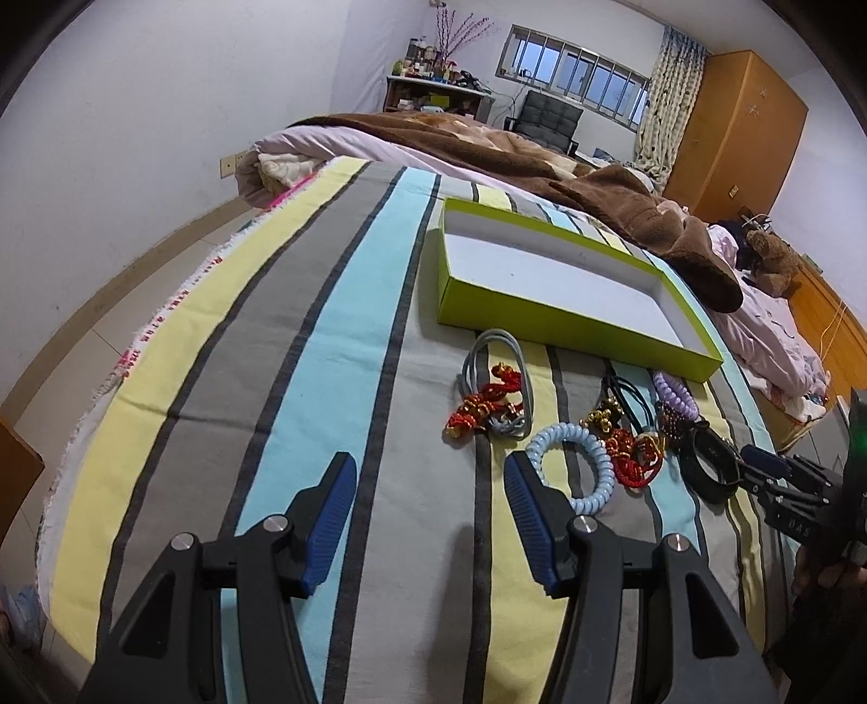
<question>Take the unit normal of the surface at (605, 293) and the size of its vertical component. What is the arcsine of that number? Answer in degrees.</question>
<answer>89 degrees</answer>
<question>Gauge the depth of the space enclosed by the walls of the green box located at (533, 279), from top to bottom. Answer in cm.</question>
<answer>3 cm</answer>
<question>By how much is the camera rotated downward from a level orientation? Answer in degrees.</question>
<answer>44 degrees</answer>
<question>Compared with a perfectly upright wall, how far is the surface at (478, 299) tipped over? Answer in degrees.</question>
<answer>1 degree</answer>
